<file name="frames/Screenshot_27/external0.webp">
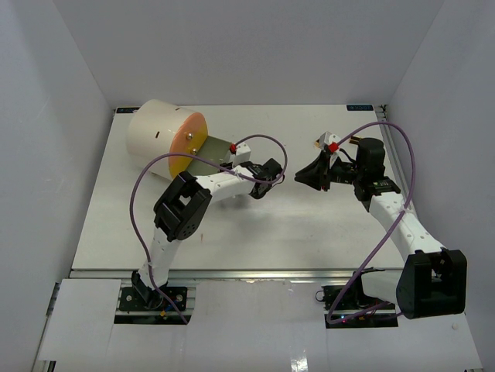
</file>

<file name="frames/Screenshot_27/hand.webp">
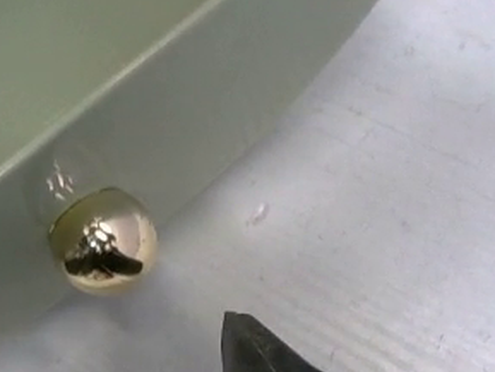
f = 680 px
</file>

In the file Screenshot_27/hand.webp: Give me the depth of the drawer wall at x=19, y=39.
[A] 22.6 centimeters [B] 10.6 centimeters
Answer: [A] 22.6 centimeters
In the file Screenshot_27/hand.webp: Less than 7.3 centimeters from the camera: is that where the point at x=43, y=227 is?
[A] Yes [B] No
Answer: [B] No
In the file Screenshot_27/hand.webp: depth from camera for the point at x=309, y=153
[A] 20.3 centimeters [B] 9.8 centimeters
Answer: [A] 20.3 centimeters
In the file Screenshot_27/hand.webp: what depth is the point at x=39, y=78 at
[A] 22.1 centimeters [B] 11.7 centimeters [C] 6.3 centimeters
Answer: [A] 22.1 centimeters
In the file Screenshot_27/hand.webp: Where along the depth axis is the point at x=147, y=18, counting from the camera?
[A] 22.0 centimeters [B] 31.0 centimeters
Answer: [A] 22.0 centimeters
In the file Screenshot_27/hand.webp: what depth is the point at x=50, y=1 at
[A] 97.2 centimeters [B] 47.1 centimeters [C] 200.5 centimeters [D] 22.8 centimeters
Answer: [D] 22.8 centimeters
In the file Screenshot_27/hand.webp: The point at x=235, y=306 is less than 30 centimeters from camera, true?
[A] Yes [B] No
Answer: [A] Yes
